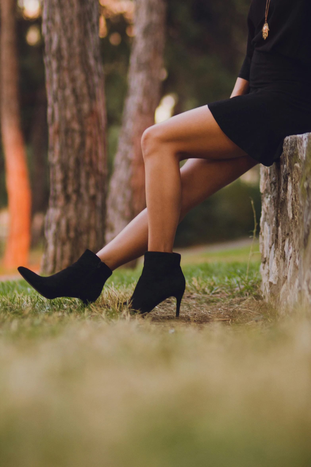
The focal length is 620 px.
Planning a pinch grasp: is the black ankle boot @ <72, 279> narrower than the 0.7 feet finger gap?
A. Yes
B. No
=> A
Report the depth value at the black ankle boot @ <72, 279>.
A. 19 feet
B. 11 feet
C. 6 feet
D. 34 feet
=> C
